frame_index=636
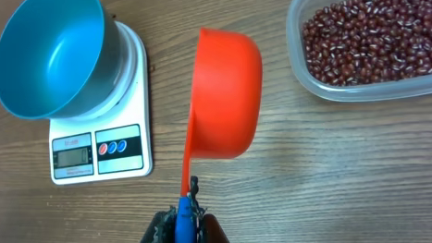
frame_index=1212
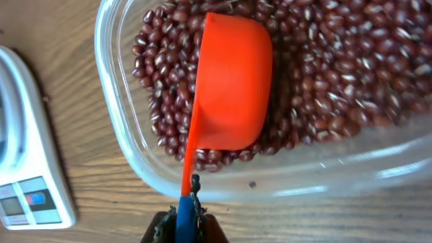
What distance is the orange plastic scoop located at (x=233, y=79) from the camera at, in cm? 11.7
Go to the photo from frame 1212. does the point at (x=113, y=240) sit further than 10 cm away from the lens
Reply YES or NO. YES
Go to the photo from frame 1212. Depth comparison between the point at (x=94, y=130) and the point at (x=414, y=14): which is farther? point at (x=94, y=130)
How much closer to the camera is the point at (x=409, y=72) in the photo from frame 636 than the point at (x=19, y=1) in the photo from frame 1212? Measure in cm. 5.1
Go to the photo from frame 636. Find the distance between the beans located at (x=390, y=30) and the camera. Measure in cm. 27.1
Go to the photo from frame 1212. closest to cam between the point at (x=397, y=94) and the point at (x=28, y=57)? point at (x=397, y=94)
